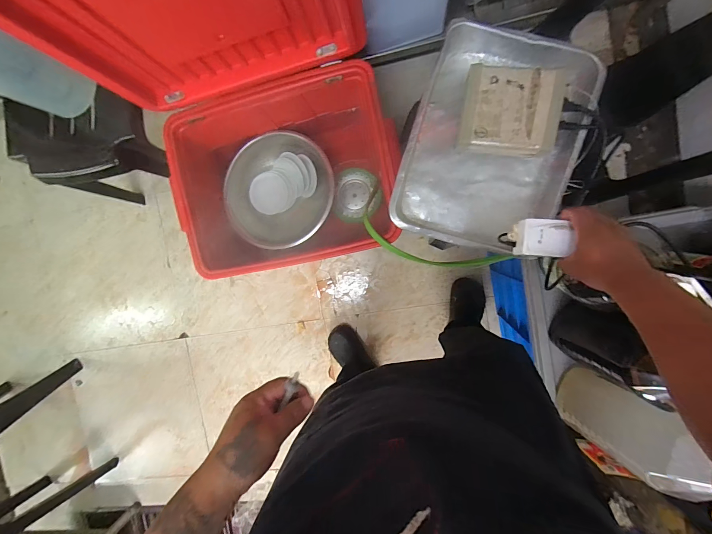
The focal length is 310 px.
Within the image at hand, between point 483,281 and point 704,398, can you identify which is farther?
point 483,281

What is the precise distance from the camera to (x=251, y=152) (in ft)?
3.312

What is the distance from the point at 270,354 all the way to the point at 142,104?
91.6 cm

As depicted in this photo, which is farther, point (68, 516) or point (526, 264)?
point (68, 516)

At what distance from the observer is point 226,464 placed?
298mm

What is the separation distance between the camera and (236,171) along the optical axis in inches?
39.63

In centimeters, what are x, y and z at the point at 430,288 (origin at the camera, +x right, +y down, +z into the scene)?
(27.6, 8.0, 115.1)

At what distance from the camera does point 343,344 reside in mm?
1143

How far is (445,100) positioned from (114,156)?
0.847 meters

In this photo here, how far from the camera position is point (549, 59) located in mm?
644

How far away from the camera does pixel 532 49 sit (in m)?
0.643

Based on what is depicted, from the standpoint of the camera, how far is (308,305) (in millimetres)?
1211

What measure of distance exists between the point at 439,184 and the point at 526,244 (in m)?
0.257

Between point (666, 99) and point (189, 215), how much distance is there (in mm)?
1080

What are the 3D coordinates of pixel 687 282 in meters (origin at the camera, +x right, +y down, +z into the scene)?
(0.488, 0.023, 0.459)

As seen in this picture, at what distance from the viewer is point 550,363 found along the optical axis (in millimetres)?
739

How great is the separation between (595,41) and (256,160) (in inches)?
44.42

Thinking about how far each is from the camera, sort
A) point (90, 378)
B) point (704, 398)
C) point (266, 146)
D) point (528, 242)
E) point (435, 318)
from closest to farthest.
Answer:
point (704, 398)
point (528, 242)
point (266, 146)
point (435, 318)
point (90, 378)

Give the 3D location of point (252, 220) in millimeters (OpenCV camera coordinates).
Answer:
(-360, -163, 1087)

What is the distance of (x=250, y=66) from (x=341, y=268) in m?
0.675

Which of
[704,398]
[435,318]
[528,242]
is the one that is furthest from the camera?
[435,318]

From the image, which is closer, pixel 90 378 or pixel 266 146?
pixel 266 146

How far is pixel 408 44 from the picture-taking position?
2.887ft
